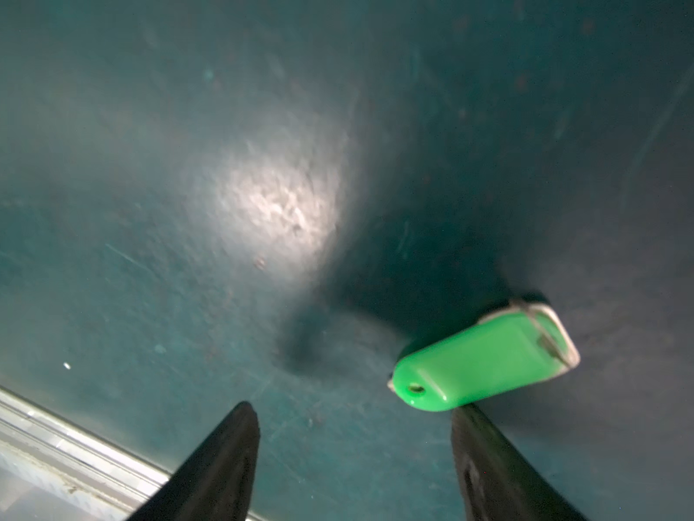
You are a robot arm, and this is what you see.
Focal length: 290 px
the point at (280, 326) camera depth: 100 millimetres
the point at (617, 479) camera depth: 91 millimetres
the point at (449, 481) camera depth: 114 millimetres
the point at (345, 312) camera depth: 90 millimetres
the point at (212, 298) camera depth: 103 millimetres
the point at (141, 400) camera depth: 150 millimetres
